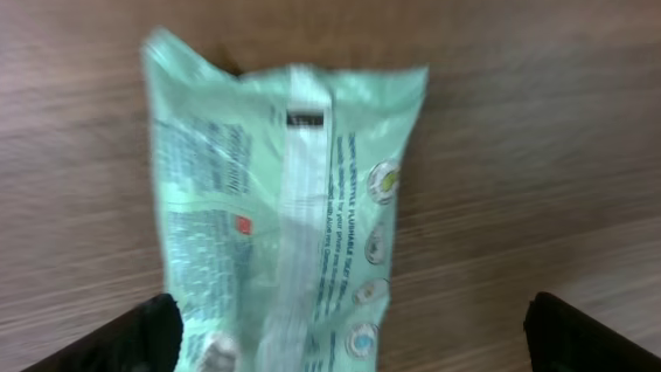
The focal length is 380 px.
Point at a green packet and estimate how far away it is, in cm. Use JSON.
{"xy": [280, 139], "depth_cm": 11.2}
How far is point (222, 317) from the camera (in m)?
0.118
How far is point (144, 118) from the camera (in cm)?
12.0
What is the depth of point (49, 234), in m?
0.121
